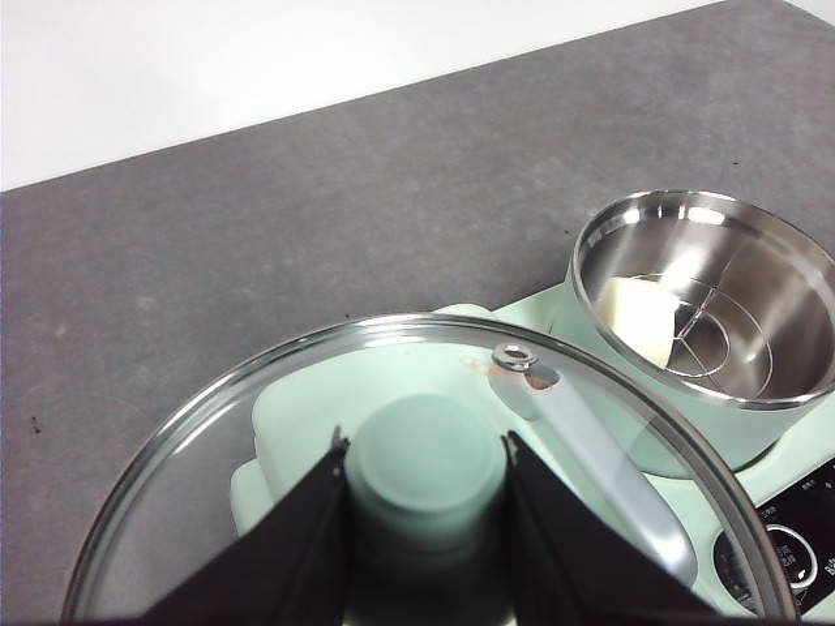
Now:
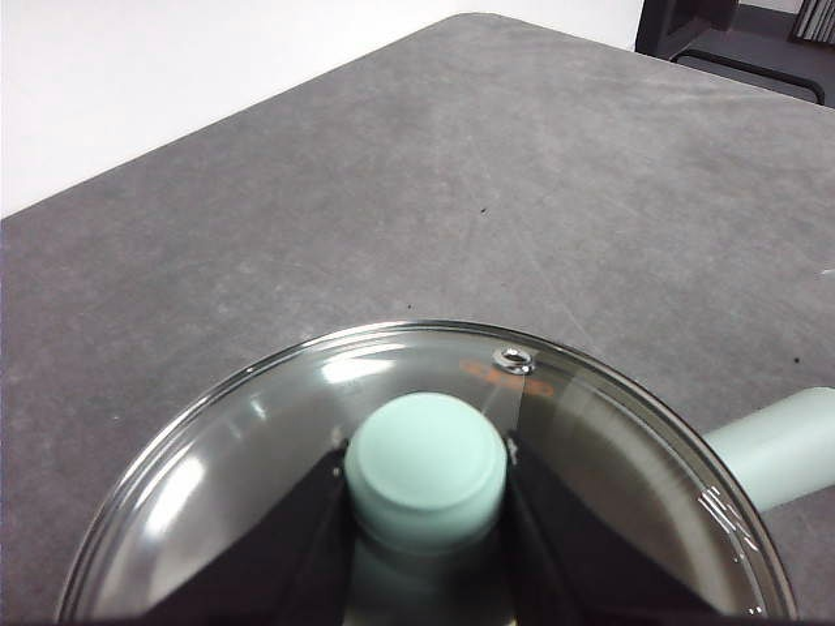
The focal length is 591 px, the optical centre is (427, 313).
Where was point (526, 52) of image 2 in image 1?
[803, 44]
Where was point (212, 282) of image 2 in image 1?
[532, 163]
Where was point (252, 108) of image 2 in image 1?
[567, 44]
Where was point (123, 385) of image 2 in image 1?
[478, 209]
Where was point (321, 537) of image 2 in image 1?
on the gripper
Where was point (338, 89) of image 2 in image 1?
[636, 41]
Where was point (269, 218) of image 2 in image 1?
[573, 130]
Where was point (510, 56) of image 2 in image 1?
[788, 44]
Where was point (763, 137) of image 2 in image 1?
out of view
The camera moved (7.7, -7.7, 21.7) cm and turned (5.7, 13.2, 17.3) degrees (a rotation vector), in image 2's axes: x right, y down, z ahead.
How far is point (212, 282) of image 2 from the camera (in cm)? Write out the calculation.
Match in image 1: (532, 163)
Lens distortion: small
Without the rotation = (532, 163) rotated by (-5.7, -13.2, -17.3) degrees = (357, 221)
Parallax in x = 357 - 212 = 145 px
Pixels from centre = 357 - 427 = -70 px
Depth = (focal length * move right - pixels from centre * move ahead) / parallax = (591 * 7.7 - (-70) * 21.7) / 145 = (4550.7 - (-1519)) / 145 = 6069.7 / 145 = 41.9 cm
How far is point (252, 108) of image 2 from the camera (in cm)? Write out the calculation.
Match in image 1: (567, 44)
Lens distortion: small
Without the rotation = (567, 44) rotated by (-5.7, -13.2, -17.3) degrees = (355, 107)
Parallax in x = 355 - 252 = 103 px
Pixels from centre = 355 - 427 = -72 px
Depth = (focal length * move right - pixels from centre * move ahead) / parallax = (591 * 7.7 - (-72) * 21.7) / 103 = (4550.7 - (-1562.4)) / 103 = 6113.1 / 103 = 59.4 cm
